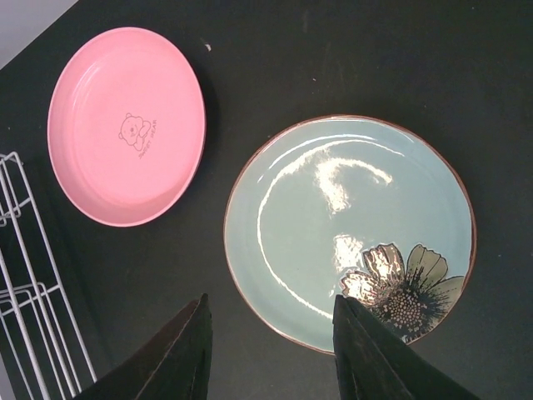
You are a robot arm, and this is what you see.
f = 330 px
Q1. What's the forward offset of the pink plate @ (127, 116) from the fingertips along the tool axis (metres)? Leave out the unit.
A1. 0.283

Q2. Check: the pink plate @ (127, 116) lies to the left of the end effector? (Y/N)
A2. Y

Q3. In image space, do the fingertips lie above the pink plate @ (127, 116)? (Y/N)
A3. N

